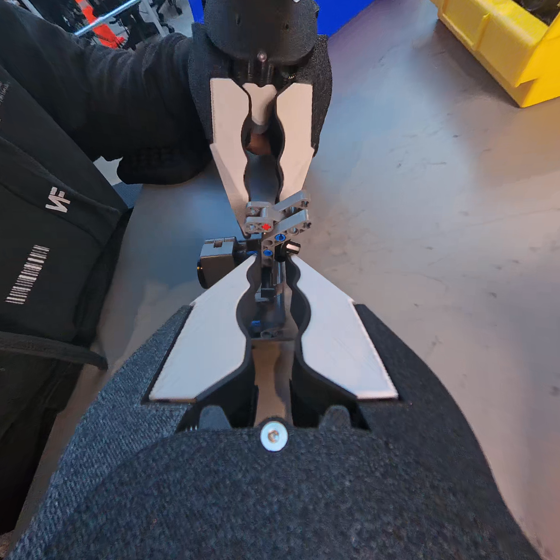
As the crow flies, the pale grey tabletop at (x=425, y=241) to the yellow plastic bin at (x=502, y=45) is 15.4 cm.
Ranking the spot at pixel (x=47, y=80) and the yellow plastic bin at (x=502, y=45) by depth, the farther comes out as the spot at pixel (x=47, y=80).
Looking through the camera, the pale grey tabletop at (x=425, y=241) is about 17.9 cm away.
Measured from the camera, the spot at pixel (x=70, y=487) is 4.7 cm away.
